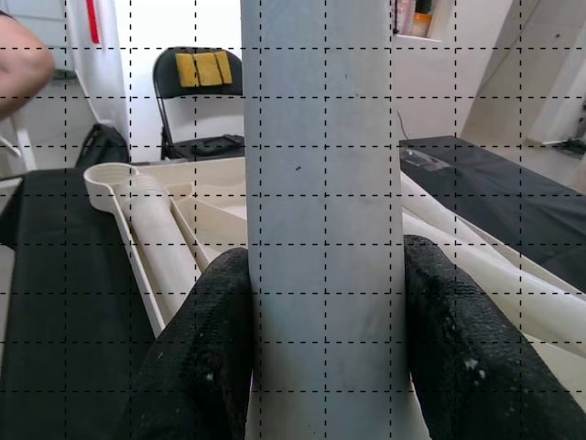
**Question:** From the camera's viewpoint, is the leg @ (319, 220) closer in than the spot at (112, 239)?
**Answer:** yes

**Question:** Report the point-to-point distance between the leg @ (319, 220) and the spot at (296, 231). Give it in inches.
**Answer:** 0.2

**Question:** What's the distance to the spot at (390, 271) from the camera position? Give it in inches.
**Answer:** 3.0

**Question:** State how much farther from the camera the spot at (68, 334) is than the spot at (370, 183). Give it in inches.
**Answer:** 6.6

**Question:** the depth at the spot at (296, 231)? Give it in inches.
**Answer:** 2.9

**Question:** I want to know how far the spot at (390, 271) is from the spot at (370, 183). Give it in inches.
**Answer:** 0.7

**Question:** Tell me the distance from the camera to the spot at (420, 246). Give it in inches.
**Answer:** 3.4

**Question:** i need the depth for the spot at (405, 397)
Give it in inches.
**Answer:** 3.0

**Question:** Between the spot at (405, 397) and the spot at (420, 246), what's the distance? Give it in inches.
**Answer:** 1.3

